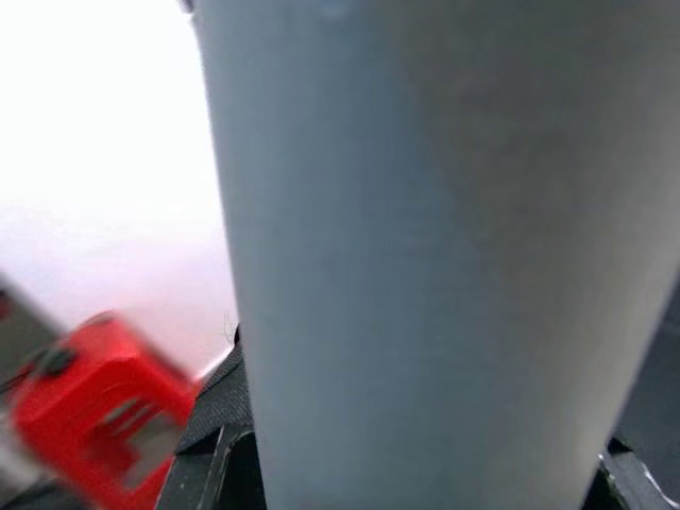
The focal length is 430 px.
Prompt: checking depth order, the spot at pixel (411, 132) or the spot at pixel (227, 439) nearer the camera? Return JSON.
Response: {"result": "spot at pixel (411, 132)"}

Prompt: I want to know how far the spot at pixel (294, 257) is from the camera. Report lengths in mm. A rough figure will do. Return JSON.
Response: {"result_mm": 47}

Prompt: Work out how far the spot at pixel (345, 65) is from the camera's viewpoint. Report lengths in mm. A rough figure will do. Return JSON.
Response: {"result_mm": 38}

Prompt: How much distance separates the camera from the spot at pixel (611, 181)? Report lengths in mm. A rough figure will do. Return JSON.
Response: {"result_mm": 40}

Prompt: Distance, the spot at pixel (411, 132) to the spot at pixel (345, 65)? Report lengths in mm. A rough figure will do. Return JSON.
Response: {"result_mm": 8}

Prompt: What's the depth of the spot at pixel (364, 353) in this frame? Report lengths in mm. A rough figure will do. Return JSON.
Response: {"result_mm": 48}

Prompt: Tell me the distance between the camera and the spot at pixel (356, 327). Report lengths in mm. A rough figure will do. Return JSON.
Response: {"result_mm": 47}

